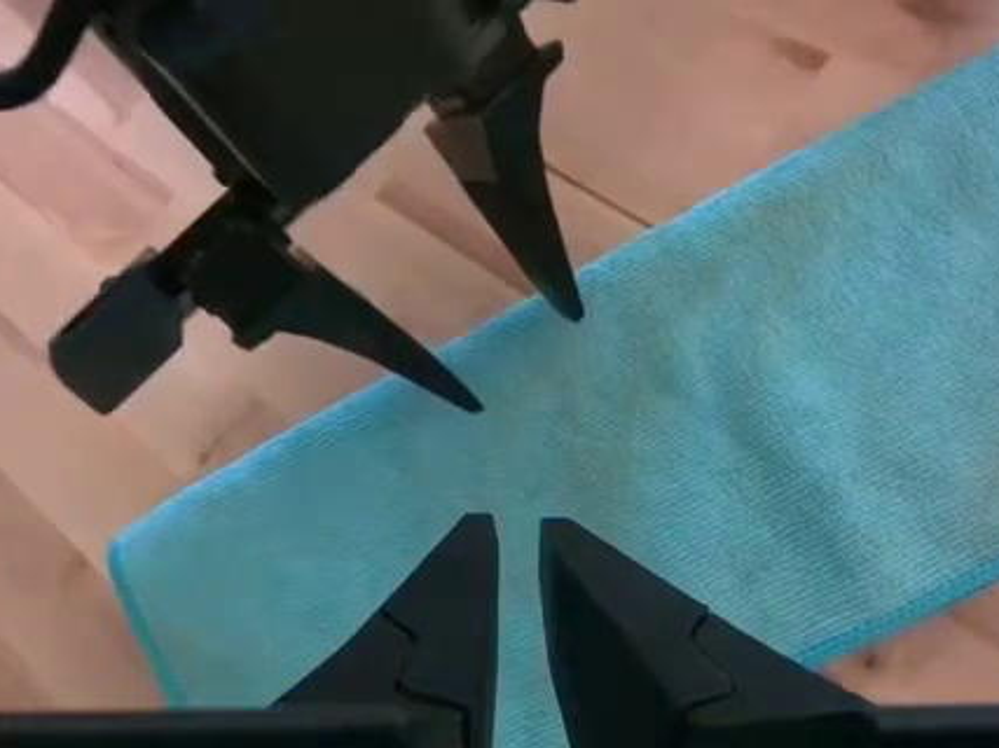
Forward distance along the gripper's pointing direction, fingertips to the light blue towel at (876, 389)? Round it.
13 cm ahead.
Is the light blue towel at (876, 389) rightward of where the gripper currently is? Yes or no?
yes
